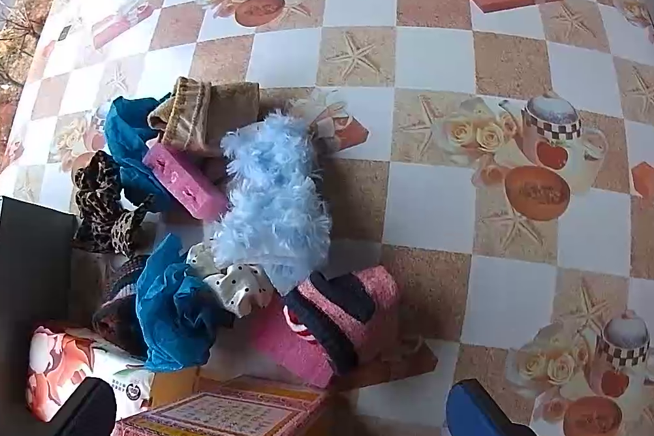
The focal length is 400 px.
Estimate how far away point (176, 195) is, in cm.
28.9
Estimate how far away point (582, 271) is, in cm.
23.0
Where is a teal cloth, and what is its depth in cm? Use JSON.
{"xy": [179, 312], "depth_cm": 25.7}
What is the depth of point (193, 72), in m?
0.356
